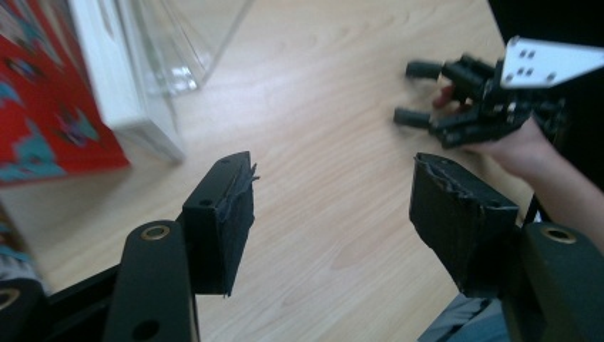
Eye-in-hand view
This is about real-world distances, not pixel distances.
Prompt: Straight-line distance, point (275, 24) to point (79, 291)? No need to be exact. Write numbers in words.
Response: thirty-one centimetres

Prompt: Straight-line distance, point (267, 19) to point (476, 140)? No need to be exact. Write numbers in words.
Response: twenty-seven centimetres

Prompt: Straight-line distance, point (325, 49) to point (57, 220)? No need to be exact. Write numbers in words.
Response: twenty-nine centimetres

Prompt: What is the distance between the camera and point (476, 140)? No need to be exact. Write numbers in words.
Response: thirty-six centimetres

